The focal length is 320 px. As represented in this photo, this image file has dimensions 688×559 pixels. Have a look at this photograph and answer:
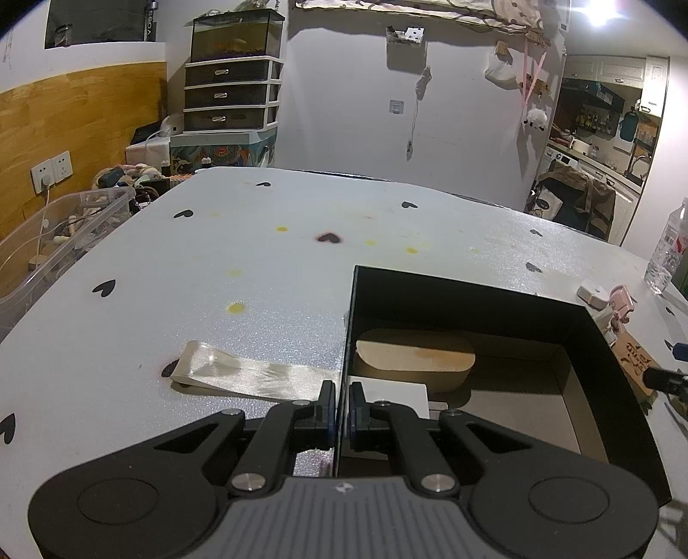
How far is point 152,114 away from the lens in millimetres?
1006

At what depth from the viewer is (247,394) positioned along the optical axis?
0.676 feet

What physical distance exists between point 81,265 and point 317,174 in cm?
45.6

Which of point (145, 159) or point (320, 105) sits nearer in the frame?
point (145, 159)

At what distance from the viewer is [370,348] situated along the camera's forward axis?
0.709ft

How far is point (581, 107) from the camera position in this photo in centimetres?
222.9

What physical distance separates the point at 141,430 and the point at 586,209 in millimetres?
1623

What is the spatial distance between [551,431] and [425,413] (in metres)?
0.125

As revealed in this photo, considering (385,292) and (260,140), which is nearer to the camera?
(385,292)

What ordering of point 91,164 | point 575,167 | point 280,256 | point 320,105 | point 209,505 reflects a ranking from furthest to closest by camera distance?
point 575,167 > point 320,105 > point 91,164 > point 280,256 > point 209,505

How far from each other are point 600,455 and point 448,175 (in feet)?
4.237

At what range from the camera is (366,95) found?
3.472ft

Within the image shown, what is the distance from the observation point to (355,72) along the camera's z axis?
99.6 centimetres

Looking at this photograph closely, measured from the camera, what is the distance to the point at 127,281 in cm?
28.4

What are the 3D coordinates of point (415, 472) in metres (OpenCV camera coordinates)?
(0.015, 0.033, 0.061)

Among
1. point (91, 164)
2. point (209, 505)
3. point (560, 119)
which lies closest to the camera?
point (209, 505)

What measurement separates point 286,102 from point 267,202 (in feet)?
3.126

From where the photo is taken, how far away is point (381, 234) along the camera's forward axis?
412 millimetres

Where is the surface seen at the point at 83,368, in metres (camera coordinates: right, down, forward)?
(-0.211, 0.044, 0.195)

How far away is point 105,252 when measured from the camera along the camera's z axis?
32.3 cm

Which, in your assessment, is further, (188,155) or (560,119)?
(560,119)

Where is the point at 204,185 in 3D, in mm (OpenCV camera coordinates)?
(-251, -233, 510)

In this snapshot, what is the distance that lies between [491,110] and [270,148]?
91.9 cm
